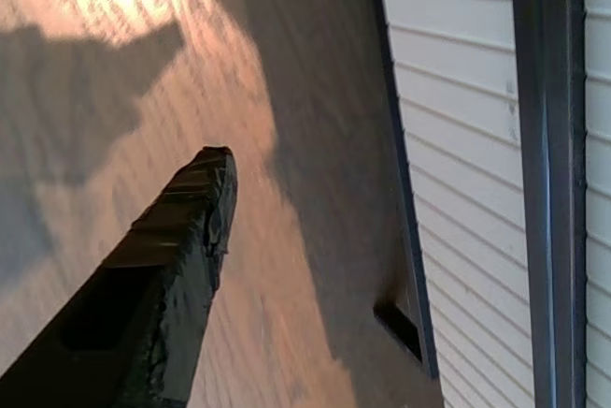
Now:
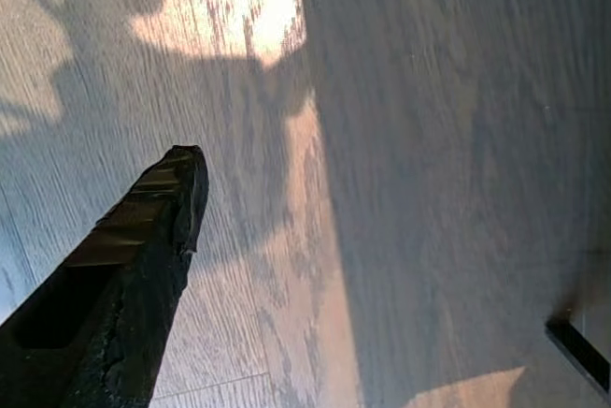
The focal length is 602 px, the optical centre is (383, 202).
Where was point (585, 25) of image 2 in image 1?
[363, 44]
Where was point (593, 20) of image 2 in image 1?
[370, 38]
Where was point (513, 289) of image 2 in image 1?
[337, 283]
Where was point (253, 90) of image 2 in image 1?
[47, 137]
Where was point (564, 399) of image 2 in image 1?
[402, 370]
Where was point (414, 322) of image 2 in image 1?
[248, 327]
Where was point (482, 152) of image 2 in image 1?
[286, 166]
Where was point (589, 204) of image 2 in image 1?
[394, 199]
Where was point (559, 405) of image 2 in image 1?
[397, 377]
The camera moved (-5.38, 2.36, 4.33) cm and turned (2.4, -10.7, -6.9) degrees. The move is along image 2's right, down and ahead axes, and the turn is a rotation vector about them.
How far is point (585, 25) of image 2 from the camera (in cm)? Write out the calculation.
Match in image 1: (363, 44)
Lens distortion: small
With the camera's turn undone = (363, 44) rotated by (-2.4, 10.7, 6.9) degrees = (493, 74)
Shift in x = 493 - 585 = -92 px
Pixels from centre = 493 - 383 = 110 px
Depth = (focal length * move right - pixels from centre * move ahead) / shift = (602 * (-5.38) - 110 * 4.33) / (-92) = (-3238.76 - 476.3) / (-92) = -3715.06 / (-92) = 40.4 cm
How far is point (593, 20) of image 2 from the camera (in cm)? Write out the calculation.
Match in image 1: (370, 38)
Lens distortion: small
With the camera's turn undone = (370, 38) rotated by (-2.4, 10.7, 6.9) degrees = (501, 69)
Shift in x = 501 - 593 = -92 px
Pixels from centre = 501 - 383 = 118 px
Depth = (focal length * move right - pixels from centre * move ahead) / shift = (602 * (-5.38) - 118 * 4.33) / (-92) = (-3238.76 - 510.94) / (-92) = -3749.7 / (-92) = 40.8 cm
